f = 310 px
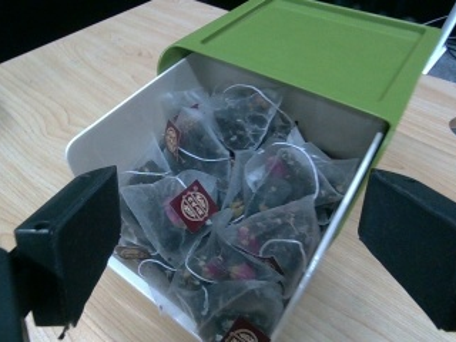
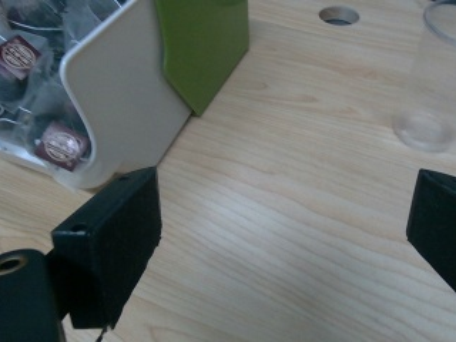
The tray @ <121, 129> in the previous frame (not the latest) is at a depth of 7.3 inches.
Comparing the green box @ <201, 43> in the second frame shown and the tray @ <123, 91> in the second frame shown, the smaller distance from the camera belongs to the tray.
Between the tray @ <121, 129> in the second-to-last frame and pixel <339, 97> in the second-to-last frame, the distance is 4.9 inches.
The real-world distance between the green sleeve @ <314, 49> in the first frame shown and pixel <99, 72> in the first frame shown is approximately 12.5 inches.
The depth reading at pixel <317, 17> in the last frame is 14.7 inches.
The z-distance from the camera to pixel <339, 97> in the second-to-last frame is 6.4 inches.
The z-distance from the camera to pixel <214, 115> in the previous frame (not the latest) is 7.5 inches.
